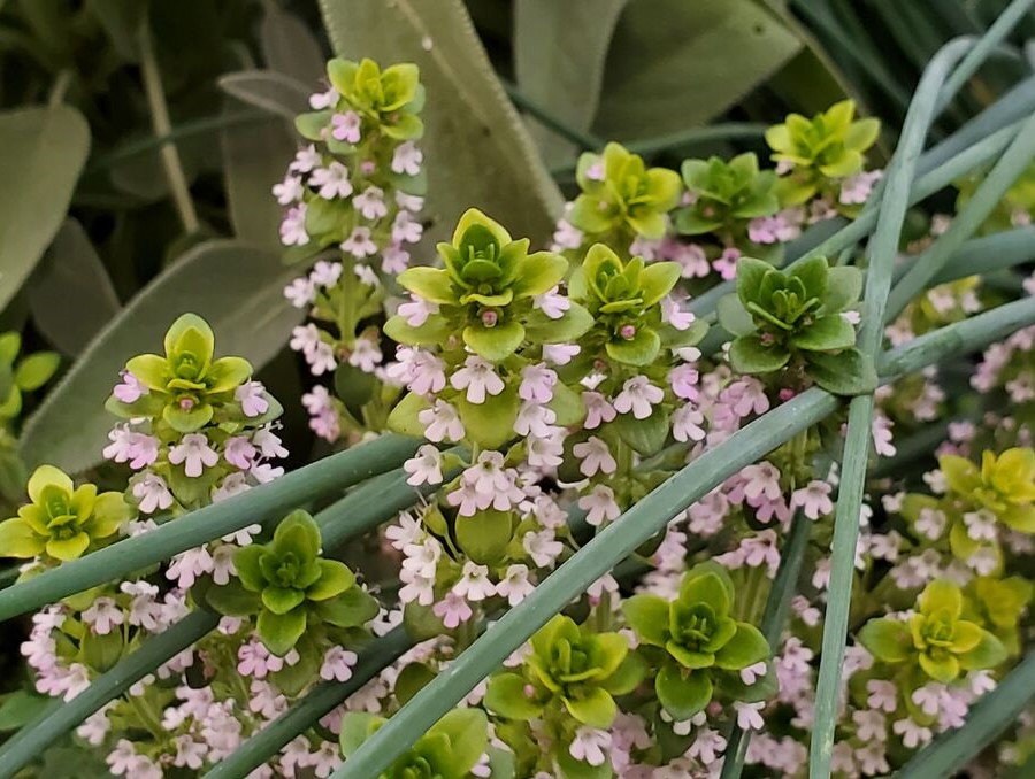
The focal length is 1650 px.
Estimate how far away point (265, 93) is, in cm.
24.2
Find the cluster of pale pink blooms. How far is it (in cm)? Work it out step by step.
Location: (352, 251)
Edge pixels: (328, 440), (338, 95)
Span in the image = √((338 - 328)² + (440 - 95)²) = 345 px
True span ≈ 4.1 cm
Distance = focal length · true span / span in the image = 1650 · 4.1 / 345 = 19.6 cm
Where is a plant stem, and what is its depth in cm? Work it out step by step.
Location: (165, 130)
Edge pixels: (142, 22), (190, 233)
Span in the image = √((190 - 142)² + (233 - 22)²) = 216 px
True span ≈ 3.5 cm
Distance = focal length · true span / span in the image = 1650 · 3.5 / 216 = 26.7 cm
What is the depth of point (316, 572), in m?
0.166
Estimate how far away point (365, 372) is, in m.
0.198
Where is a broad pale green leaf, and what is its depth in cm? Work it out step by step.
Location: (142, 330)
Edge pixels: (22, 447), (277, 259)
Span in the image = √((277 - 22)² + (447 - 259)²) = 317 px
True span ≈ 4.5 cm
Distance = focal length · true span / span in the image = 1650 · 4.5 / 317 = 23.4 cm
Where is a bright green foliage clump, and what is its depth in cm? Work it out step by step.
Location: (488, 293)
Edge pixels: (400, 282), (587, 314)
Span in the image = √((587 - 400)² + (314 - 282)²) = 190 px
True span ≈ 1.8 cm
Distance = focal length · true span / span in the image = 1650 · 1.8 / 190 = 15.6 cm
